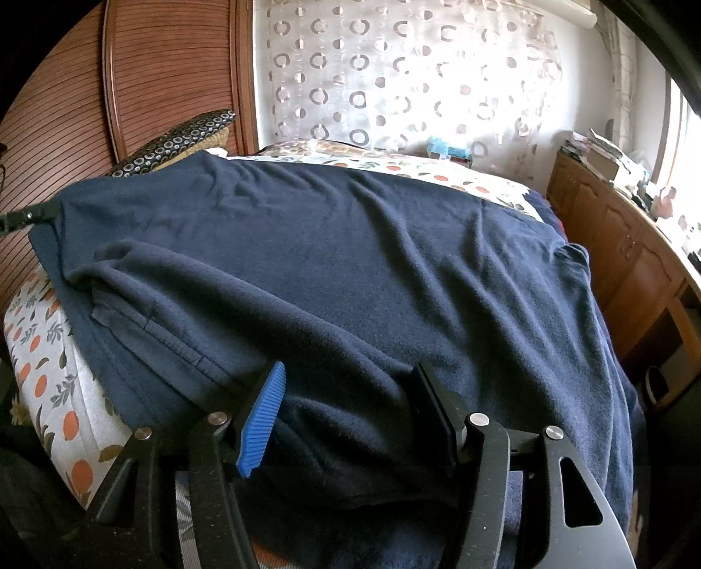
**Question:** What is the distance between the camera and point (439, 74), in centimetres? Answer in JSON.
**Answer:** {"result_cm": 140.9}

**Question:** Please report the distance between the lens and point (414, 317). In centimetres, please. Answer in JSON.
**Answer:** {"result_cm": 15.0}

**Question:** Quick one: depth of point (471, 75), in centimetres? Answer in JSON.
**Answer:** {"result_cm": 133.5}

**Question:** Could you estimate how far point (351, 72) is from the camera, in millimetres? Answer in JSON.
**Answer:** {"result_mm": 1540}

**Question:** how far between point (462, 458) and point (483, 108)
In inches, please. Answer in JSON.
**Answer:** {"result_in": 86.3}

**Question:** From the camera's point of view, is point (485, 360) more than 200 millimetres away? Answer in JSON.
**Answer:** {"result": false}

